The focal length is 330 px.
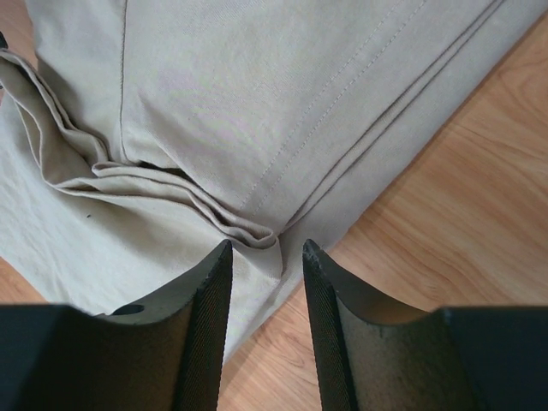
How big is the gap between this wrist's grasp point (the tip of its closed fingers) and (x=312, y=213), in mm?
26

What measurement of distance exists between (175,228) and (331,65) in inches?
4.49

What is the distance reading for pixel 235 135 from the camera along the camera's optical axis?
0.153 metres

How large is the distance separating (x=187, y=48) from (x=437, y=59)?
4.14 inches

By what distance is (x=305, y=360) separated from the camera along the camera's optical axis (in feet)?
0.632

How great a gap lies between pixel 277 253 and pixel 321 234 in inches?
0.87

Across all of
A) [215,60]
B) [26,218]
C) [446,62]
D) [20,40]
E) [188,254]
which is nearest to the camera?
[446,62]

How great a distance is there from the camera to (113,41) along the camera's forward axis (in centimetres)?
16.7

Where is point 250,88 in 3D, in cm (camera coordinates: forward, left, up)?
(14.7, 0.9, 5.1)

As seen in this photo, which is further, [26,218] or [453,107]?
[26,218]

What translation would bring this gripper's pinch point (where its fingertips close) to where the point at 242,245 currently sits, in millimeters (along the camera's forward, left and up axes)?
(5, 12, 1)

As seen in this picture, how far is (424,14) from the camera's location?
0.115m

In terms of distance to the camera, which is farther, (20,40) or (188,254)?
(20,40)

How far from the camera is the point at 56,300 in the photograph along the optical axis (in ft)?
0.893

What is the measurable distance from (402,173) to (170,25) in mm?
124

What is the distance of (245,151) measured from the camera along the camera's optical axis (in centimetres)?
15.3

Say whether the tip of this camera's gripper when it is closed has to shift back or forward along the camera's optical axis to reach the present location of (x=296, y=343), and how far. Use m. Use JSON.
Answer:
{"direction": "forward", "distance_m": 0.043}

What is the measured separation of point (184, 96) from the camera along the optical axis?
0.157 m

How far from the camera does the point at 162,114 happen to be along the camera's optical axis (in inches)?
6.32

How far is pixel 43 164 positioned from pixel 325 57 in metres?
0.168

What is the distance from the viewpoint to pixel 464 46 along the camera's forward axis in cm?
11.2

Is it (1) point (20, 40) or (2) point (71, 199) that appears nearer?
(2) point (71, 199)

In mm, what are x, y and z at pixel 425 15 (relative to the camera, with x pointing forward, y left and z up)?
(115, -55, 66)

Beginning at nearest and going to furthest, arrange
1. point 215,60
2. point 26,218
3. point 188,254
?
point 215,60 → point 188,254 → point 26,218

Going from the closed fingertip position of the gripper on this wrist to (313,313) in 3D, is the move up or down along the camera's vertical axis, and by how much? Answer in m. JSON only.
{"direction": "down", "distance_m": 0.018}

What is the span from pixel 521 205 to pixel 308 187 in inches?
3.18

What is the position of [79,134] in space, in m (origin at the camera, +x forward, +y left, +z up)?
(0.195, 0.113, 0.041)
